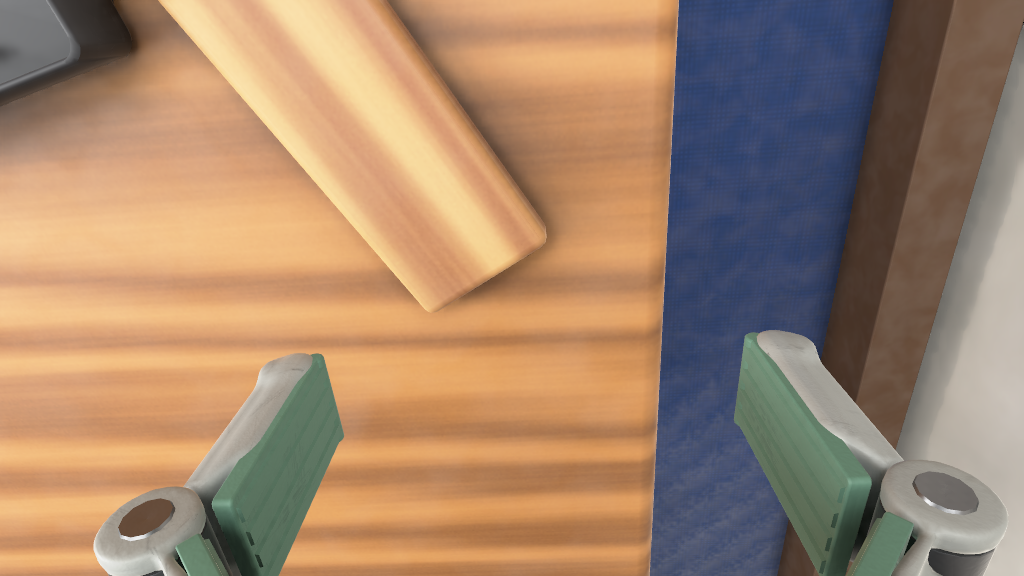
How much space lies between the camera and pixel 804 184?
927mm

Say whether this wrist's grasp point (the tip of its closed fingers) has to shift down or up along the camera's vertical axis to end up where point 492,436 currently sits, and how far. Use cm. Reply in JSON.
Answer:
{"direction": "down", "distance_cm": 6.5}

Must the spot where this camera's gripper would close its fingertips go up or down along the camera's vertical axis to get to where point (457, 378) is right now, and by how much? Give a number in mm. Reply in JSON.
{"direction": "down", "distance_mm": 27}

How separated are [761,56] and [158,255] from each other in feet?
2.758

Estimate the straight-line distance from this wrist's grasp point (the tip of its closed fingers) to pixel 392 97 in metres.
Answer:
0.148

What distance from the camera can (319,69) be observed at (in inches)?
8.91

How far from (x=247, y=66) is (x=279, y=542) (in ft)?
0.623

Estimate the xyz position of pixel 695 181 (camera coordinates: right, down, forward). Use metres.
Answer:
(0.297, -0.172, 0.929)

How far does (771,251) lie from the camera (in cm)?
98.1

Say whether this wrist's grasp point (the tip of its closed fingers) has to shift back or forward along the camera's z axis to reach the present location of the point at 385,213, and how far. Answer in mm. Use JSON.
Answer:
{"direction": "forward", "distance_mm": 119}

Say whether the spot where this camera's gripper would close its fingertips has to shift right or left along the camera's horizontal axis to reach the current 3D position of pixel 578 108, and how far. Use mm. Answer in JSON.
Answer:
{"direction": "right", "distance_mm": 24}

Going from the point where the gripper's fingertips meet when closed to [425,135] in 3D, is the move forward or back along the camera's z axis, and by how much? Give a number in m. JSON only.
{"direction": "forward", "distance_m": 0.103}

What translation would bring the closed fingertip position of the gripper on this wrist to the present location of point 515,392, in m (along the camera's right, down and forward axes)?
(-0.003, 0.036, 0.189)

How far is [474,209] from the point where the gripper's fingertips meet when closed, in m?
0.132

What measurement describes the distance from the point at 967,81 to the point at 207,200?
885mm

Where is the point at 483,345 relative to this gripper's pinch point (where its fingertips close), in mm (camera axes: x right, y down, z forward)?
(-20, 8, 175)

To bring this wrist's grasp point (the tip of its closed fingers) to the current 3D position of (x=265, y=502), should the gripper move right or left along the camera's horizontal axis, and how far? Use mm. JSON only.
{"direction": "left", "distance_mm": 49}

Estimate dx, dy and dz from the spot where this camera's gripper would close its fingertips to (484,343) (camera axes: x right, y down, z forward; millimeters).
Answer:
(-20, 7, 175)

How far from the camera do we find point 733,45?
836mm

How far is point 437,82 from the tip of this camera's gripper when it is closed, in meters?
0.148
